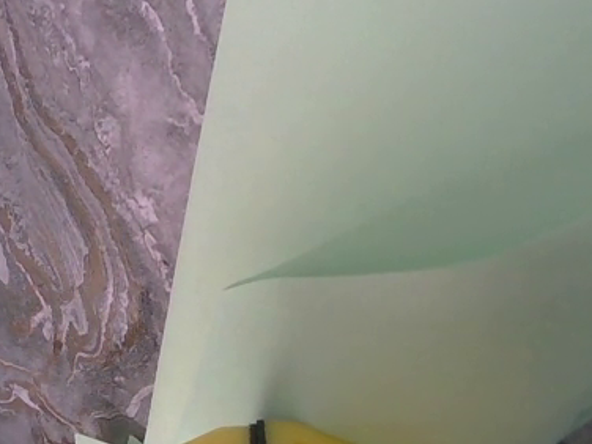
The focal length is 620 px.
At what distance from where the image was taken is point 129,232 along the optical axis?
107 mm

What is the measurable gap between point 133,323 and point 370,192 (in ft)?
0.177

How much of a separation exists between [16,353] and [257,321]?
72 mm

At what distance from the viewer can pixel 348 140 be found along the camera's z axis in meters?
0.082

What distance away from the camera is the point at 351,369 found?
86mm

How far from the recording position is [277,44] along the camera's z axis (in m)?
0.085

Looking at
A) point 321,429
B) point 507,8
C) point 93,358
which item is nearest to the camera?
point 507,8

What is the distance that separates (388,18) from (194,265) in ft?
0.159

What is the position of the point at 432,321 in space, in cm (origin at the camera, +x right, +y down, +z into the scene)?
(1.7, 1.3, 7.9)

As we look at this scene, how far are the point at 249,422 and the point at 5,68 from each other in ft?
0.280

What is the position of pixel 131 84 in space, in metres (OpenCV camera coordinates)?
(-0.028, -0.023, 0.101)

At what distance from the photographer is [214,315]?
0.098 m

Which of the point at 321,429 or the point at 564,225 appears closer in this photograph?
the point at 564,225

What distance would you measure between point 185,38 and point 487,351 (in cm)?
6.2

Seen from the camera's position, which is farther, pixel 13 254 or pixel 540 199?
pixel 13 254

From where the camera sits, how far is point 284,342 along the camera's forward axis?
92 millimetres

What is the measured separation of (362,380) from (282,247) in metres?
0.022

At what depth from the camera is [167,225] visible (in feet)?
0.333

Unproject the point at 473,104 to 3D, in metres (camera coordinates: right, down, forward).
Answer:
(0.020, -0.014, 0.072)

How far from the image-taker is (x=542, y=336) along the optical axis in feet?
0.236

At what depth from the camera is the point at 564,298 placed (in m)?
0.070

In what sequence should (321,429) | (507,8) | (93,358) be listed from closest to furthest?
(507,8) → (321,429) → (93,358)

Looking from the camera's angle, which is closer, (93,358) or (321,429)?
(321,429)
